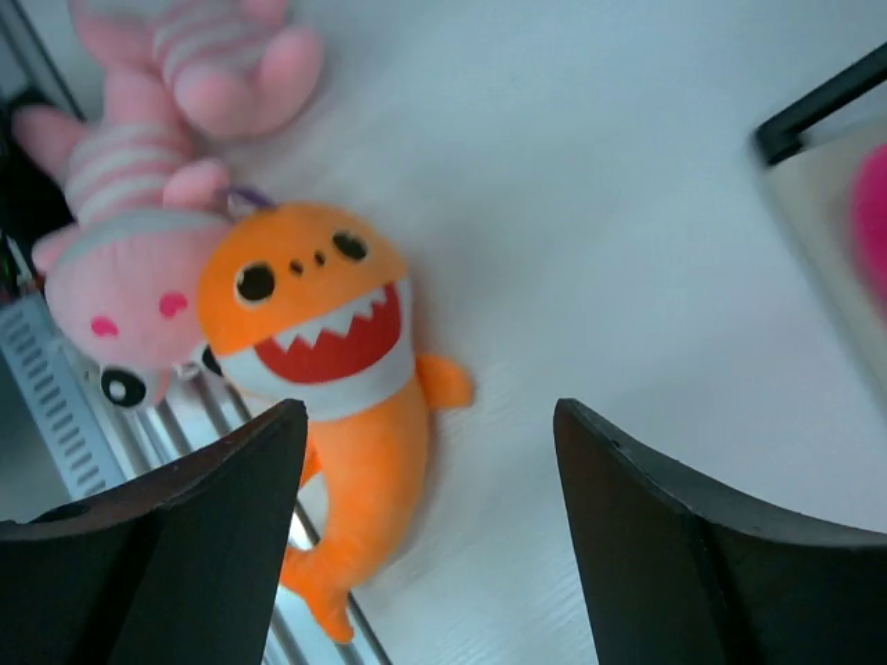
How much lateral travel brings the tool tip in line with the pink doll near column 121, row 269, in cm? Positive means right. -16.5
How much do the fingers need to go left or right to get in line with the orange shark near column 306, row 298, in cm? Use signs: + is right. -5.8
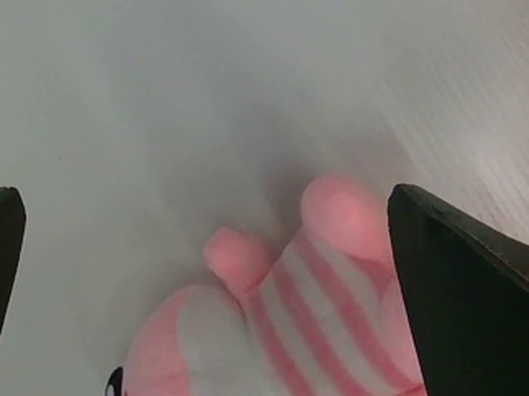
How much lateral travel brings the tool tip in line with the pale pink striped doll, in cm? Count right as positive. +2.0
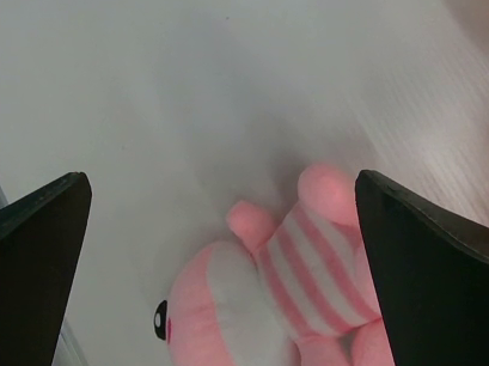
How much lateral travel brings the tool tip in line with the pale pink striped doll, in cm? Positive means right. +2.2
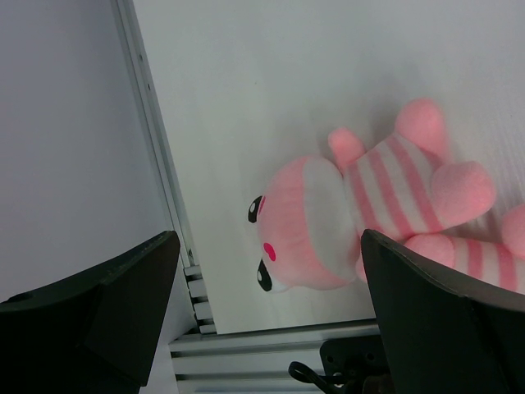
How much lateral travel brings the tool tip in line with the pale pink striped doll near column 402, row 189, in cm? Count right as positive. +9.3
